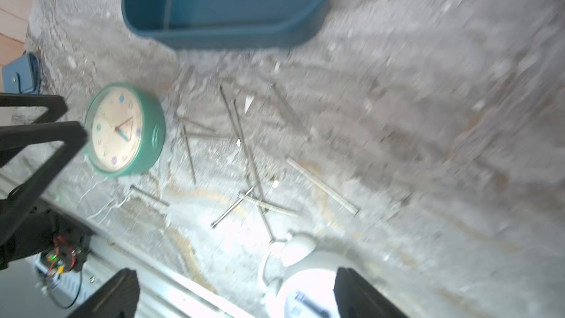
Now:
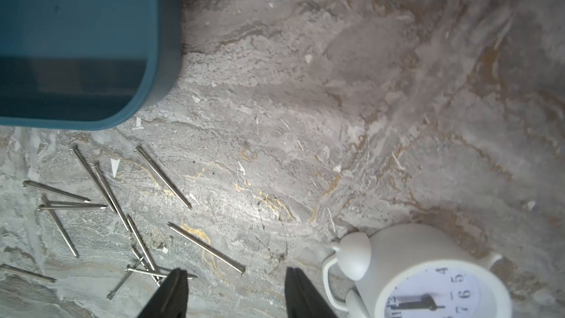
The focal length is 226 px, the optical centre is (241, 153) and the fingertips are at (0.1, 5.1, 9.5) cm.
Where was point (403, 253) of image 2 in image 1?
out of view
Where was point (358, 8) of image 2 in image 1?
out of view
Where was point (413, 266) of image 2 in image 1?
out of view
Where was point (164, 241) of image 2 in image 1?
[277, 174]
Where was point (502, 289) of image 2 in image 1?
out of view
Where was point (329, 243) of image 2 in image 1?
[466, 189]
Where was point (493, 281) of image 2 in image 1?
out of view
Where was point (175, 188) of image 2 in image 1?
[298, 122]
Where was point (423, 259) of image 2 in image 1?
out of view
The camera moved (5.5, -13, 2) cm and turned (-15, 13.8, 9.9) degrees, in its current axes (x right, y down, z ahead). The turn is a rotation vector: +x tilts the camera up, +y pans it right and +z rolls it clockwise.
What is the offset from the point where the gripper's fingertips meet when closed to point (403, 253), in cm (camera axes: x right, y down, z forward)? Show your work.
In image 1: out of view, so can't triangulate
Depth by eye ≈ 16.5 cm
Right of the camera ≈ 11.9 cm
Down from the camera ≈ 6.8 cm
From the fingertips = (right, down, depth) - fingertips = (11.9, 6.8, 16.5) - (0.1, 5.1, 9.5) = (11.8, 1.7, 7.0) cm
Is that point where the fingertips would close? no
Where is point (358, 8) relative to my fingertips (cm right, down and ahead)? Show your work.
In image 1: out of view, so can't triangulate
Depth by eye ≈ 16.0 cm
Right of the camera ≈ 8.3 cm
Down from the camera ≈ -9.6 cm
From the fingertips = (right, down, depth) - fingertips = (8.3, -9.6, 16.0) - (0.1, 5.1, 9.5) = (8.2, -14.7, 6.5) cm
Is that point where the fingertips would close? no
